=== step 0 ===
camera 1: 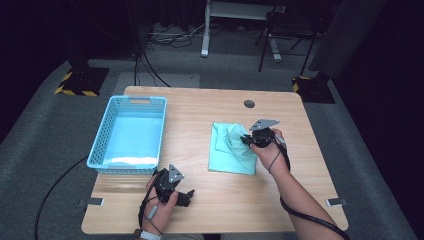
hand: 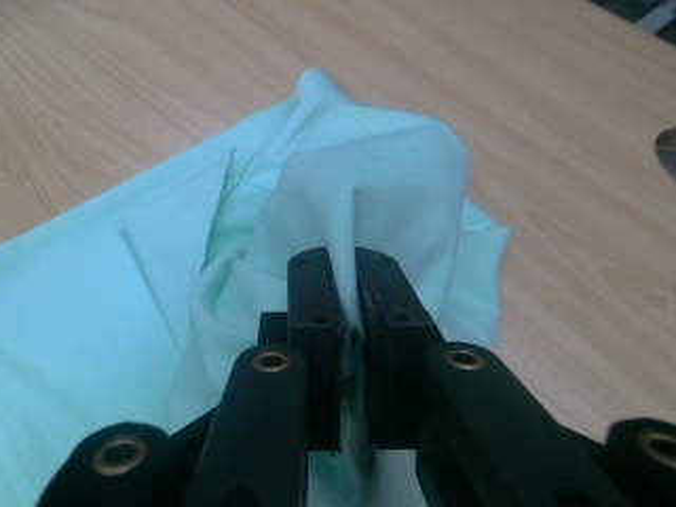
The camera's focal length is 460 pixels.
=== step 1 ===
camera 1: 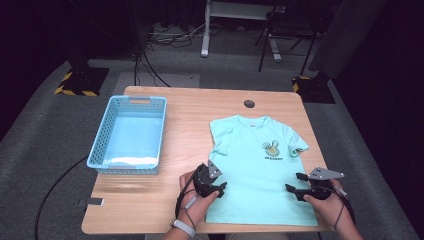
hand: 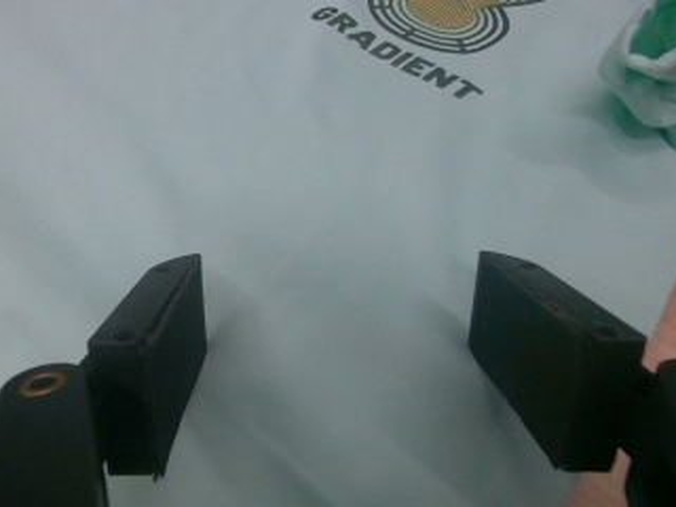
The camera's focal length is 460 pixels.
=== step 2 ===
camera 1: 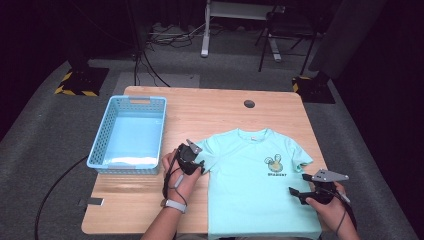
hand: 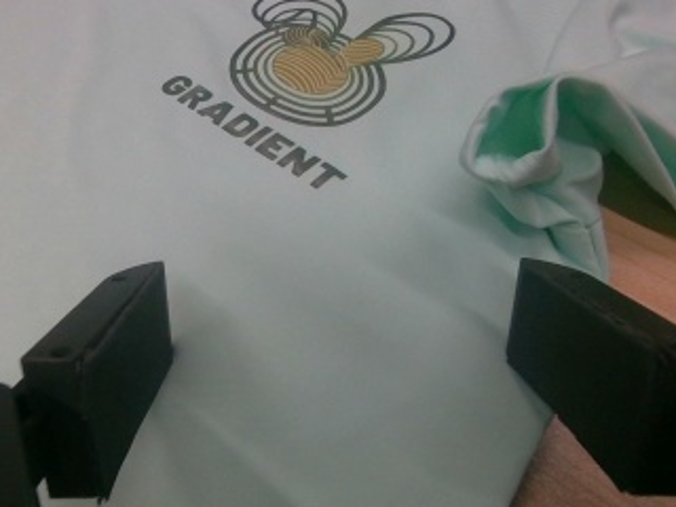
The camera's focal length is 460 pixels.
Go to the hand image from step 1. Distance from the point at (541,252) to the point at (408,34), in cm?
About 10.5 cm apart.
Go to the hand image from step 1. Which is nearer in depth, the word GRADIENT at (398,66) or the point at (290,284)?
The point at (290,284) sits closer.
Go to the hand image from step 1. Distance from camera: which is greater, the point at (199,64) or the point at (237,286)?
The farther one is the point at (199,64).
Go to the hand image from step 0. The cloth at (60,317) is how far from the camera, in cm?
The camera is 15.7 cm from the cloth at (60,317).
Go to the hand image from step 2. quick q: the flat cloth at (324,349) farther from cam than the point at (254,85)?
nope
